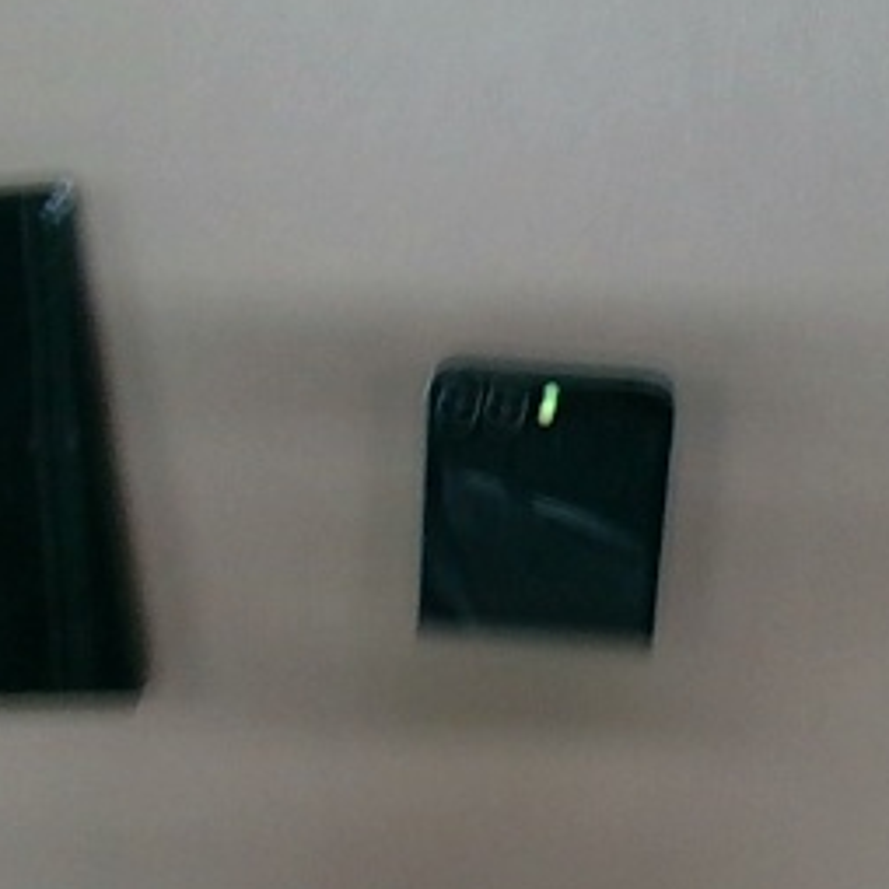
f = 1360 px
Side to side, the width of the phone at pixel (x=547, y=460) is about 6.9cm.
The phone at pixel (x=547, y=460) lies at roughly 39.1cm from the camera.
